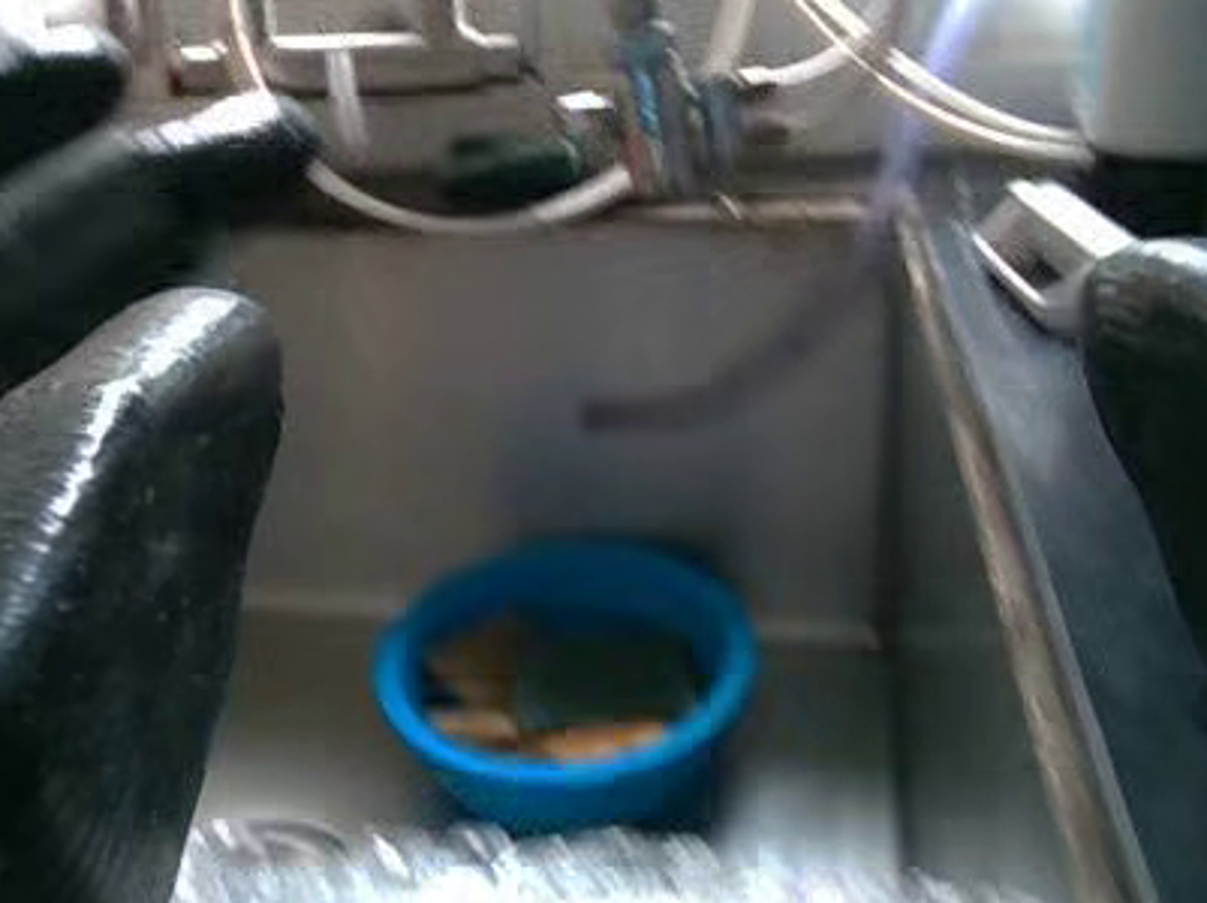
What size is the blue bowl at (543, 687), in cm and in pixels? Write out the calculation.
True span ~ 15.9 cm
Endpoints: (374, 687), (750, 687)
Apparent span = 750 - 374 = 376 px
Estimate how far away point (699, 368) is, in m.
0.548
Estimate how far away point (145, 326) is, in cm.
8.4
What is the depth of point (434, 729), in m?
0.507
